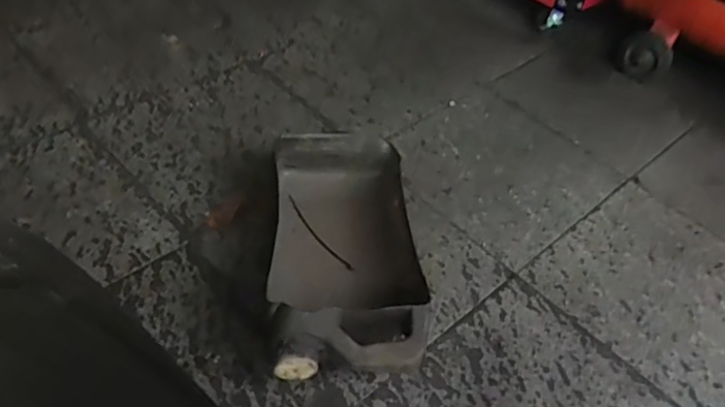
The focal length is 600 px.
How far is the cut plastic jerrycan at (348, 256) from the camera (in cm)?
72.5
